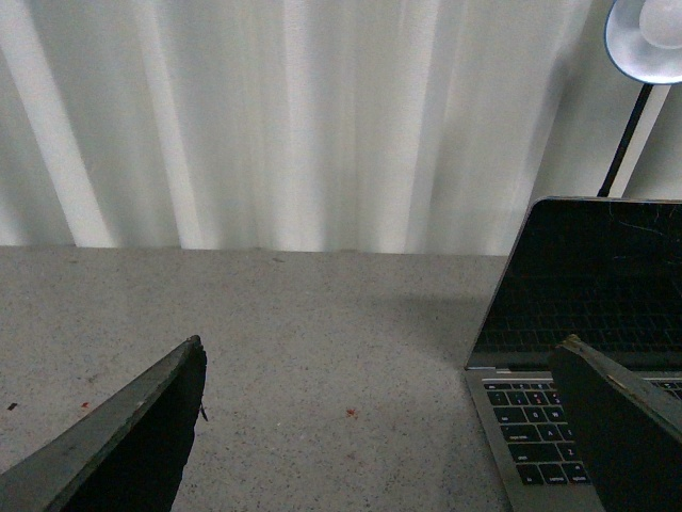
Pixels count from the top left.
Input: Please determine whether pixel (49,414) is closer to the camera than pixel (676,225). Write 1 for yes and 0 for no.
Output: 0
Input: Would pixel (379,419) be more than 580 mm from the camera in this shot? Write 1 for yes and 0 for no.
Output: 0
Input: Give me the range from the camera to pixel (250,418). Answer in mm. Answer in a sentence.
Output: That's 372 mm.
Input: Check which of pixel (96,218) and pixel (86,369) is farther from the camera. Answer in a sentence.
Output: I'd go with pixel (96,218).
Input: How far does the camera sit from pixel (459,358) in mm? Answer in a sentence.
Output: Its depth is about 448 mm.
